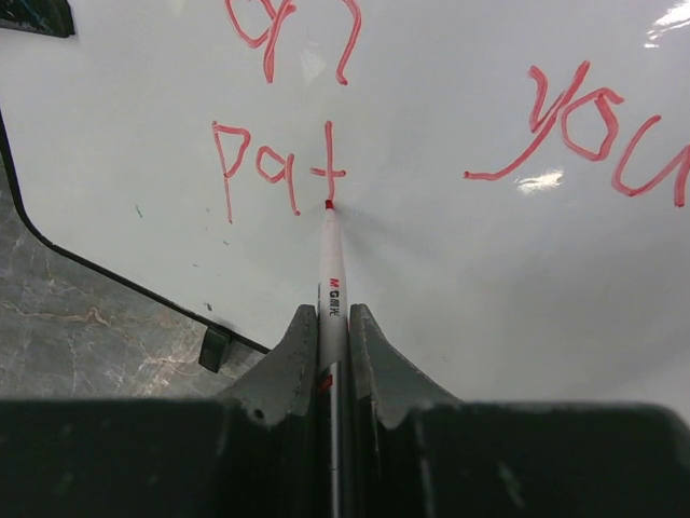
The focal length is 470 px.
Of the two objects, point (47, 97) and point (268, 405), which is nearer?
point (268, 405)

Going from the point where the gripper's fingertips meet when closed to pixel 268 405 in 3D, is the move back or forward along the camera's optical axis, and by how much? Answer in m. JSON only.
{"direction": "back", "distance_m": 0.076}

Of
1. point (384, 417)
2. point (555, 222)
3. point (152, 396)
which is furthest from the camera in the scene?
point (152, 396)

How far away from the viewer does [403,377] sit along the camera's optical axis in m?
0.089

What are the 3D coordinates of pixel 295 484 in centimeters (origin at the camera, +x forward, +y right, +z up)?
(6.8, -0.7, -3.3)

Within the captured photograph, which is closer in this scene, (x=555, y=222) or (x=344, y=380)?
(x=344, y=380)

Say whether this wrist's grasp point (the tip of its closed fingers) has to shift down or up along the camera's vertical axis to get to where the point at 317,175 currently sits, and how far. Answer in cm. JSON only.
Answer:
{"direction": "up", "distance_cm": 5.0}

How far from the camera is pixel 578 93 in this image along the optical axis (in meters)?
0.135

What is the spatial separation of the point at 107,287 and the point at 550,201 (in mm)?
263

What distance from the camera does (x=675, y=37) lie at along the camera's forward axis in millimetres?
120

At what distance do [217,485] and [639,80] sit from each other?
5.72 inches

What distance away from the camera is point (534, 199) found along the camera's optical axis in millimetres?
158

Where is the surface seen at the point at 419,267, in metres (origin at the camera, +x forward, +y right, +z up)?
(0.191, 0.031, -0.003)

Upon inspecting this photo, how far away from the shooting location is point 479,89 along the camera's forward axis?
14.3cm

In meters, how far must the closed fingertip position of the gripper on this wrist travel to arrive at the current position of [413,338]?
0.077

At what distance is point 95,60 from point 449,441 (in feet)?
0.683

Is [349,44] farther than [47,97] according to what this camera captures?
No

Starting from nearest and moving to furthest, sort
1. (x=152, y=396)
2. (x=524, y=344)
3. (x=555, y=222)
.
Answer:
(x=555, y=222), (x=524, y=344), (x=152, y=396)

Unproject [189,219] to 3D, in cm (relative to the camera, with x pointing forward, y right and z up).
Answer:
(22.1, -7.4, 1.9)

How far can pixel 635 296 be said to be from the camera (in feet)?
0.543

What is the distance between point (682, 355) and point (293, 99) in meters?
0.172

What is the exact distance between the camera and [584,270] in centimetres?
16.7

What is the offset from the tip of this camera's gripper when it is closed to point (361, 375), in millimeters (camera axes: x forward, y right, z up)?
(-57, 6, -5)

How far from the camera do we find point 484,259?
0.178m

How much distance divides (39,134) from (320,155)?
0.475ft

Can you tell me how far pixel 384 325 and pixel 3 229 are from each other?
0.261 m

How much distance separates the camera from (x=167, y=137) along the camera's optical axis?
0.197m
